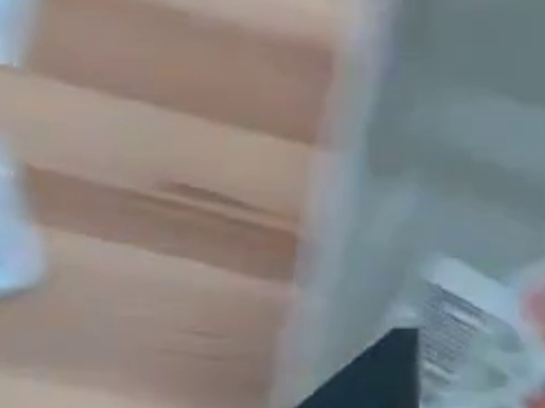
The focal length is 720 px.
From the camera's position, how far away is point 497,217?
22.3 cm

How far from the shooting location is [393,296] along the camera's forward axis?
0.726 ft

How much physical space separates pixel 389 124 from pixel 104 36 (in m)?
0.093

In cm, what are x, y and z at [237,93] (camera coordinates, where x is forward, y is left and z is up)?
(23.9, 1.0, 3.5)

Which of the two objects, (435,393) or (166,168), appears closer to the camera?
(435,393)

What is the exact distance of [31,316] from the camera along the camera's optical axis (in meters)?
0.231

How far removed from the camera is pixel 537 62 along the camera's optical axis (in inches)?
9.05

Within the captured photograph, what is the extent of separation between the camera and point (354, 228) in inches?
8.93

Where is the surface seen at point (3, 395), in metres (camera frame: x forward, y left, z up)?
(0.227, 0.075, -0.056)

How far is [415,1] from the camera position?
0.237 meters

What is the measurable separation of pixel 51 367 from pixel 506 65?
0.170 metres

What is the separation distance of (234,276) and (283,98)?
0.195 feet

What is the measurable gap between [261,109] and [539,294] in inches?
4.25

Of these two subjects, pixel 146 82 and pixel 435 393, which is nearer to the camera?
pixel 435 393

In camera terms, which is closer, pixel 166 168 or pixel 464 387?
pixel 464 387

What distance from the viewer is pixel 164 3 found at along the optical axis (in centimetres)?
24.4

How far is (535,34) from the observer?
232mm

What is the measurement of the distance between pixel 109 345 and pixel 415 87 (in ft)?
0.406

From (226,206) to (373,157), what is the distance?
4.9 cm

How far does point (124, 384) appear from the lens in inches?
8.90

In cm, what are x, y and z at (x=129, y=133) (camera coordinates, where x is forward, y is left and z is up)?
(23.8, 4.2, 2.2)
